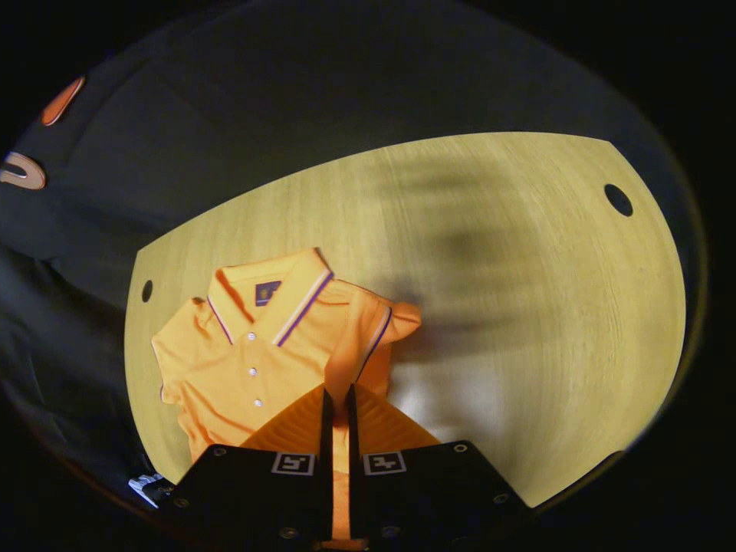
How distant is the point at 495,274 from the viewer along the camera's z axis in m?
0.212

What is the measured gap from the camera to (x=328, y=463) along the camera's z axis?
58 millimetres

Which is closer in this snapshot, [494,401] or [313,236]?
[494,401]

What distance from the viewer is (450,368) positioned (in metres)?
0.195

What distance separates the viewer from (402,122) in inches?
9.78

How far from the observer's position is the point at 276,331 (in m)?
0.240

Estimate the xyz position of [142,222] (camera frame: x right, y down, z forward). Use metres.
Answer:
(-0.482, -0.140, 0.348)

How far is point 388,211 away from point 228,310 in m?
0.234

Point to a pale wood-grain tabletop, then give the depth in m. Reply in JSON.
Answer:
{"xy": [517, 323], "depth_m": 0.191}

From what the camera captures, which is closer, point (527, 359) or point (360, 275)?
point (527, 359)

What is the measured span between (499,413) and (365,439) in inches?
6.59

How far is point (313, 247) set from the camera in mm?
275

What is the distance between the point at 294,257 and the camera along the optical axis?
267mm

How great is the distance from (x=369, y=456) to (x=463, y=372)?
15.8 cm

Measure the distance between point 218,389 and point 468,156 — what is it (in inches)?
18.21

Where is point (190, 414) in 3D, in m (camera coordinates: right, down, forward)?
(-0.244, 0.227, 0.225)

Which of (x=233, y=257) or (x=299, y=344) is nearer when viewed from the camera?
(x=299, y=344)

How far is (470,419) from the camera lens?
0.562 feet
